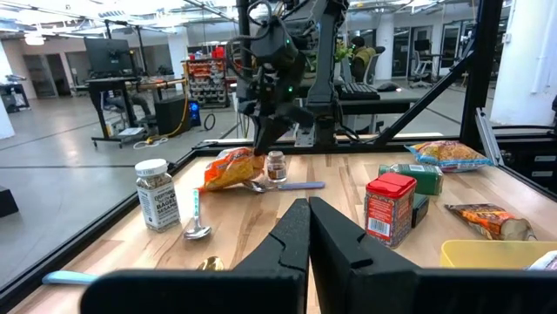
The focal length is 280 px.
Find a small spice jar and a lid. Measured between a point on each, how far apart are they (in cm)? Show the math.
Small spice jar: at (155, 184), depth ≈ 42.7 cm
Lid: at (151, 167), depth ≈ 42.2 cm
Difference across the image ≈ 2.7 cm
Depth difference = 42.7 - 42.2 = 0.5 cm
Straight-line distance = √(difference across the image² + depth difference²) = √(2.7² + 0.5²) = 2.7 cm
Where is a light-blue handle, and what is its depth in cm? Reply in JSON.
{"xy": [64, 277], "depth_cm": 34.4}
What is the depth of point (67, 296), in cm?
32.6
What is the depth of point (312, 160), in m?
0.709
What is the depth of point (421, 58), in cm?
447.5
